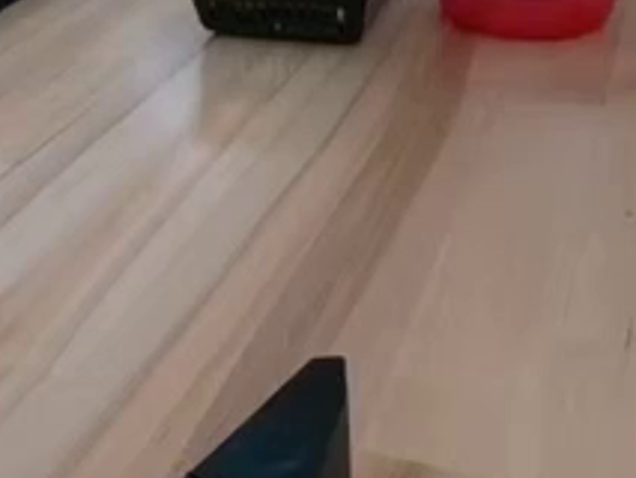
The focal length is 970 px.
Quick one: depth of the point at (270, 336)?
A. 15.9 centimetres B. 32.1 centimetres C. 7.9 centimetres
B
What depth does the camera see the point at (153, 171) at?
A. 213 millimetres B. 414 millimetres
B
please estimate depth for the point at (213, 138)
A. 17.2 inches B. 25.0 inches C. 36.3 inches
A
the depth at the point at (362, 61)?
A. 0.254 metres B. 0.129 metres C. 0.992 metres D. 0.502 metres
D
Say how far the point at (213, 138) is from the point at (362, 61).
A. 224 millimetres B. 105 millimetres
B
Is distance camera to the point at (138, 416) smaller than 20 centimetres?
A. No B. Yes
A
